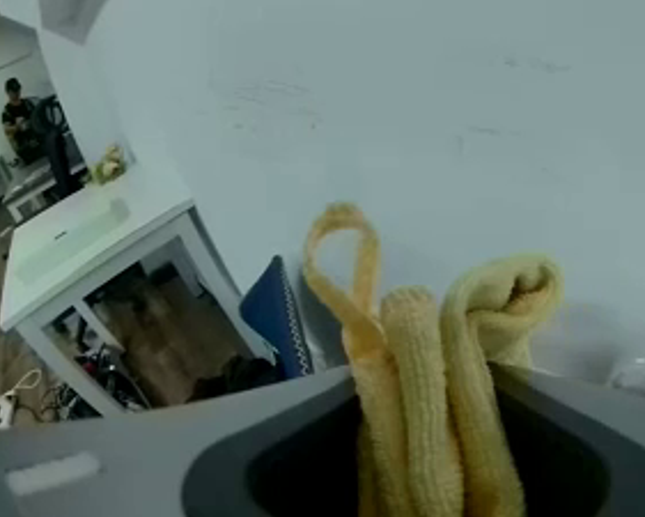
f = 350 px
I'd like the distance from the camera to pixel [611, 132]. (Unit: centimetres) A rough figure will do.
14cm or so.
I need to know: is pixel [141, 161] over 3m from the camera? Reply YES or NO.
NO
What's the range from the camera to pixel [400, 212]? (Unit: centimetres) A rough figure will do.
It's 34cm away.
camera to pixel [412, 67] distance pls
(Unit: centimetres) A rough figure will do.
The depth is 23cm.
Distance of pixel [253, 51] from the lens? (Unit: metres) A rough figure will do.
It's roughly 0.38m from the lens.
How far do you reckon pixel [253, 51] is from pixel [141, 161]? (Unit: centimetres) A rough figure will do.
The distance is about 128cm.
